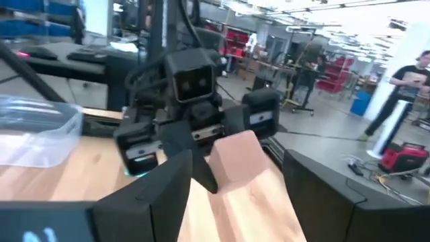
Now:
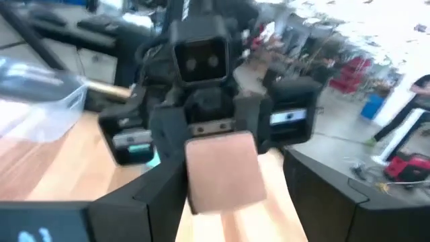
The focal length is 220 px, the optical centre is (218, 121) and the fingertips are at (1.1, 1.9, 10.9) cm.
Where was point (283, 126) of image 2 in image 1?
[257, 126]
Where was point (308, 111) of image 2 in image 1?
[273, 112]
